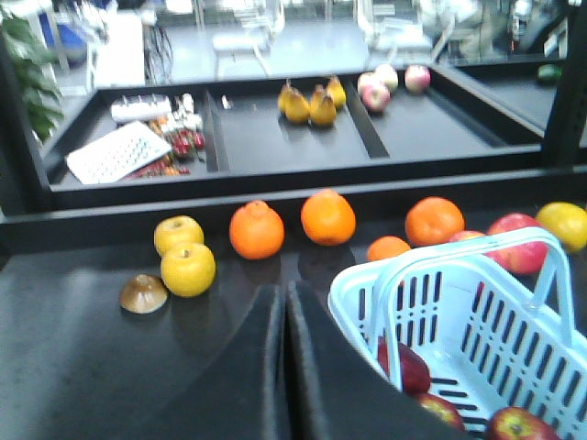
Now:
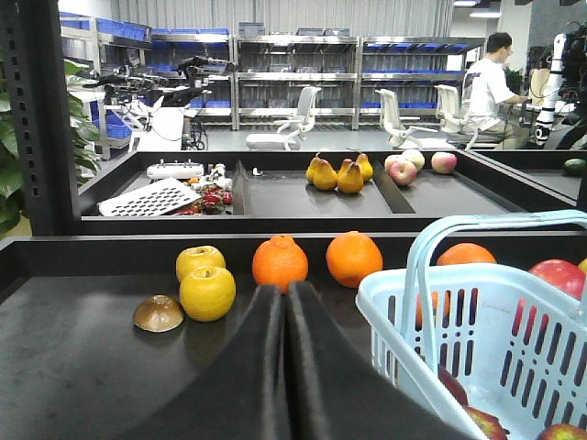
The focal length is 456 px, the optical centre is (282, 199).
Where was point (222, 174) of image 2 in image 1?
[191, 111]
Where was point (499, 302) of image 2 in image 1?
[461, 283]
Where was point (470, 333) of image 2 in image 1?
[435, 308]
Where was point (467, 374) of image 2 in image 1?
[431, 341]
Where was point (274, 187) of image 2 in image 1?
[246, 122]
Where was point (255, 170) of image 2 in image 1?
[225, 99]
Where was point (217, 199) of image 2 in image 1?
[189, 145]
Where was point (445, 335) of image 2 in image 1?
[411, 314]
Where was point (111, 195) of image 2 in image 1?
[77, 145]
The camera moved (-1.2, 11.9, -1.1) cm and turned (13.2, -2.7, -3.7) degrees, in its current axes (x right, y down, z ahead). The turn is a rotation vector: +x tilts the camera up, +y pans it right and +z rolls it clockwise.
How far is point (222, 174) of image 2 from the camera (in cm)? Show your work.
Same point in image 1: (191, 111)
Lens distortion: small
Without the rotation = (191, 111) rotated by (-13.2, 2.7, 3.7) degrees = (217, 213)
Parallax in y = 213 − 174 = 39 px
Pixels from centre = 213 − 199 = 14 px
Depth = (focal length × move down − pixels from centre × move ahead) ÷ parallax = (456 × 11.9 − 14 × (-1.1)) ÷ 39 = (5426.4 − (-15.4)) ÷ 39 = 5441.8 ÷ 39 = 139.5 cm
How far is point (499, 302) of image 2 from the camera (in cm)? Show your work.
Same point in image 1: (461, 283)
Lens distortion: small
Without the rotation = (461, 283) rotated by (-13.2, 2.7, 3.7) degrees = (491, 415)
Parallax in y = 415 − 302 = 113 px
Pixels from centre = 415 − 199 = 216 px
Depth = (focal length × move down − pixels from centre × move ahead) ÷ parallax = (456 × 11.9 − 216 × (-1.1)) ÷ 113 = (5426.4 − (-237.6)) ÷ 113 = 5664 ÷ 113 = 50.1 cm
